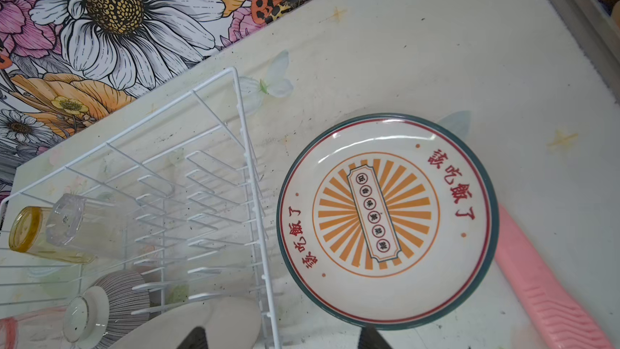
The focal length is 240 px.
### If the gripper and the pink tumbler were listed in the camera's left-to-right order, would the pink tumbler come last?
No.

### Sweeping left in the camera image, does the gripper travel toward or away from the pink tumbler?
Toward.

